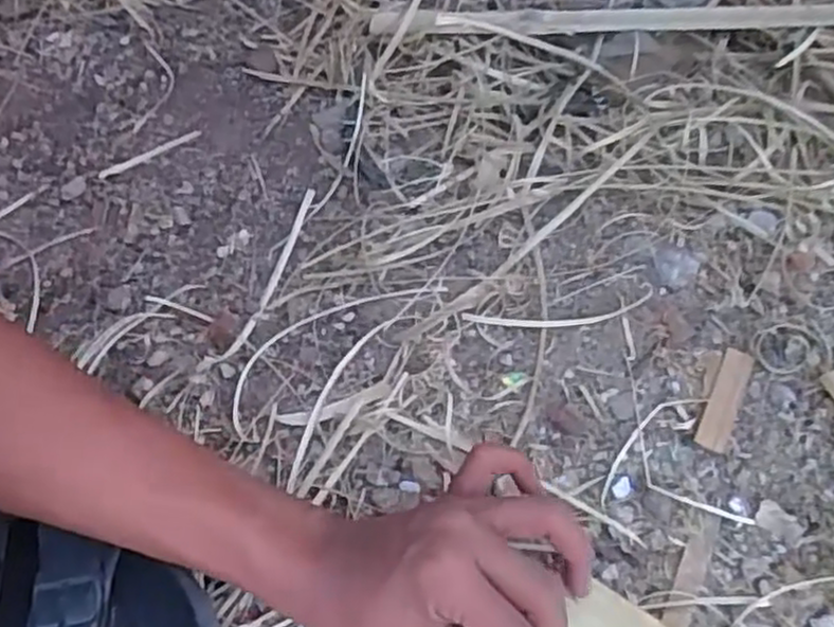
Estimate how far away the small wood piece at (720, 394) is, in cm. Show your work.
Endpoints: (740, 350), (707, 450)
Actual size ≈ 6.1 cm
Size in the image = √((740 − 707)² + (450 − 350)²) = 105 px
Focal length ≈ 770 px
Depth = focal length × actual size / size in the image = 770 × 6.1 / 105 = 44.7 cm
